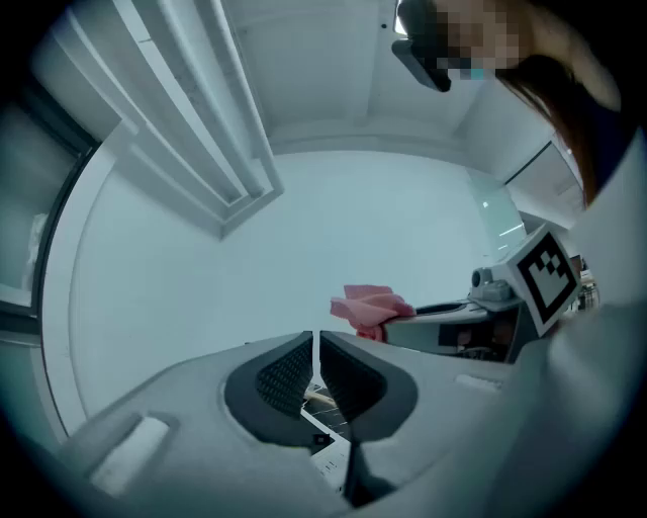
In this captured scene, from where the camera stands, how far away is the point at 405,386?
4.5 centimetres

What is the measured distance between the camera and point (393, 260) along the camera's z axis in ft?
3.326

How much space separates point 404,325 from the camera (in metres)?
0.116

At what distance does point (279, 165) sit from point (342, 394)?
1.643 meters

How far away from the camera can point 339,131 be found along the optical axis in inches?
60.39

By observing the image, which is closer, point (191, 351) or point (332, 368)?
point (332, 368)

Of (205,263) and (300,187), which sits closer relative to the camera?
(205,263)

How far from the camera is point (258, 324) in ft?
3.175

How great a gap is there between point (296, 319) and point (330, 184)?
1.083 m

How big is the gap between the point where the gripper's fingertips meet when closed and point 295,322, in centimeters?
94.6

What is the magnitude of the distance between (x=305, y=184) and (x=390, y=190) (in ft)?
2.377

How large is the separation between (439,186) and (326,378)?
171.6cm

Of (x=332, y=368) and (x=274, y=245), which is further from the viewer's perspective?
(x=274, y=245)

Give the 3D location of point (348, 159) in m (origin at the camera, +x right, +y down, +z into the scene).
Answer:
(0.271, -0.926, 1.297)

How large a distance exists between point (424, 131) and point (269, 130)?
2.060m

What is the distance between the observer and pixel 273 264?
1.072 meters

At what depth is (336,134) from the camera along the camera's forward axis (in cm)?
152.1

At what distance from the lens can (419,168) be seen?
1.221m

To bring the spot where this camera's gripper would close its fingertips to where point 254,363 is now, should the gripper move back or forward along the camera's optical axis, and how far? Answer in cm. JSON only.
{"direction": "back", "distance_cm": 4.9}

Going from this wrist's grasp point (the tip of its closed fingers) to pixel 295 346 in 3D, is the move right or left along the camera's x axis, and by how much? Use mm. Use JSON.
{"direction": "left", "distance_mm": 22}

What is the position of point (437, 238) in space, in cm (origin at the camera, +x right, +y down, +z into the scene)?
(92.3, -14.7, 102.7)

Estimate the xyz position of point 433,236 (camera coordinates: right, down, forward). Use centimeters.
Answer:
(88.8, -16.2, 103.4)

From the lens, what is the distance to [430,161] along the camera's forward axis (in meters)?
1.247

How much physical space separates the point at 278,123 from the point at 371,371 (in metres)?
2.547

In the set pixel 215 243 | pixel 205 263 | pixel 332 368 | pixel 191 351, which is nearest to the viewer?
pixel 332 368

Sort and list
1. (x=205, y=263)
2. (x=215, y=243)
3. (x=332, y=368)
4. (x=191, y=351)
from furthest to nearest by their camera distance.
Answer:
1. (x=215, y=243)
2. (x=205, y=263)
3. (x=191, y=351)
4. (x=332, y=368)

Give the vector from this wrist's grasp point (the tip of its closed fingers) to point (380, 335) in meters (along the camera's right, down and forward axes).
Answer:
(0.052, 0.024, 0.026)
